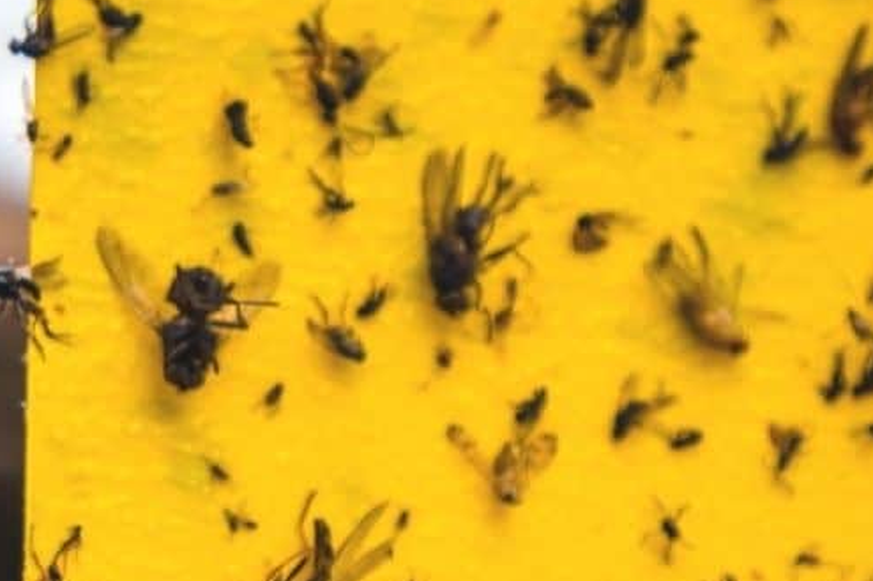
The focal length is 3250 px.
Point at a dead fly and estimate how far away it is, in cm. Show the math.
Pixel: (186, 306)
Edge pixels: (92, 239), (235, 331)
Size in the image = √((235 − 92)² + (331 − 239)²) = 170 px
True size ≈ 1.2 cm
Distance from the camera = focal length × true size / size in the image = 3250 × 1.2 / 170 = 22.9 cm
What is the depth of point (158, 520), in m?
0.230
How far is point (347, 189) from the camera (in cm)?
23.4
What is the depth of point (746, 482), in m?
0.236
